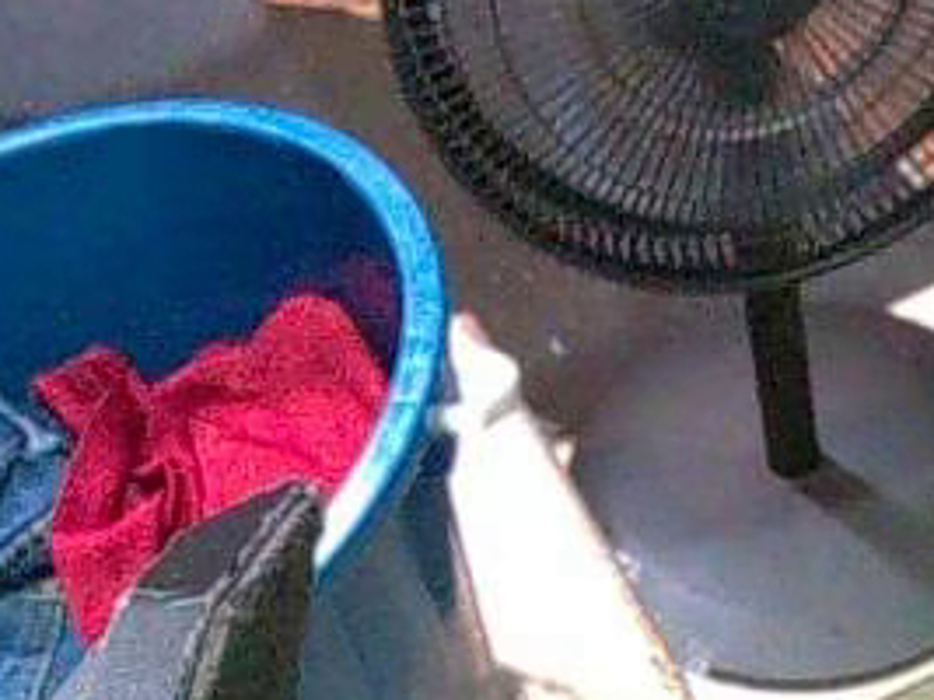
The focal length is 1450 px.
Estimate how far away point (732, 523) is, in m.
1.01
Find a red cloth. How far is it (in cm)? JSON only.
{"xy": [278, 407], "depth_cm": 62.6}
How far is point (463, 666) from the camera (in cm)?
56.9
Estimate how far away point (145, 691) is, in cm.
8.3
